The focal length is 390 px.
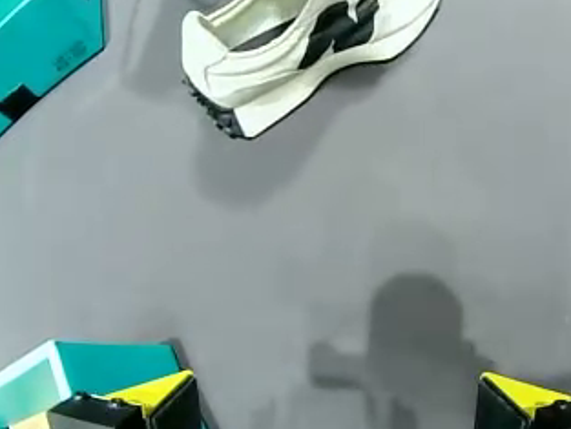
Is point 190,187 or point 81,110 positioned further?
point 81,110

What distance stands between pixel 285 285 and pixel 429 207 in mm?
133

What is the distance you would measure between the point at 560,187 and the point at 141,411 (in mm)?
346

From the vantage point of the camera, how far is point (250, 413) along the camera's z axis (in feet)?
0.925

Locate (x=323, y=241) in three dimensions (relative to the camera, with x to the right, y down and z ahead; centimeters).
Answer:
(3.1, 2.2, 31.1)

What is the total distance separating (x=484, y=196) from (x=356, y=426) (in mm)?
214

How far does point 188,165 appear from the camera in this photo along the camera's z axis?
0.364 metres

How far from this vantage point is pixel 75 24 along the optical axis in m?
0.403

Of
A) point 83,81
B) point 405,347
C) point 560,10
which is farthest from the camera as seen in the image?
point 83,81

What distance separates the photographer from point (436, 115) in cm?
32.2

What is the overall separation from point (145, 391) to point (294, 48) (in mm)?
273

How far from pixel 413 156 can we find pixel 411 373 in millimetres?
180

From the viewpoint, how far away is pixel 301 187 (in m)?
0.330

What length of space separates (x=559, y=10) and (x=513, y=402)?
0.473 m

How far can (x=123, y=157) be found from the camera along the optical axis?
38.8cm

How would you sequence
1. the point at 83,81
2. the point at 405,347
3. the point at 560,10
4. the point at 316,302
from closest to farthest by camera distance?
the point at 405,347
the point at 316,302
the point at 560,10
the point at 83,81

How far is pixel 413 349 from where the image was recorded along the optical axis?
0.269 metres

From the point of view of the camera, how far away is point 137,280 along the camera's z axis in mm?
340

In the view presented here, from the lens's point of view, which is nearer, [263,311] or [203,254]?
[263,311]

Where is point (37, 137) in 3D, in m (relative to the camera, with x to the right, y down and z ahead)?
(-0.344, -0.108, 0.442)

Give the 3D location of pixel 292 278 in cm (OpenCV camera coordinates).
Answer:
(0.5, 5.1, 30.8)

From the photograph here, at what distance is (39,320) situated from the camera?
358 millimetres

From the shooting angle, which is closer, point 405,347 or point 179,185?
point 405,347
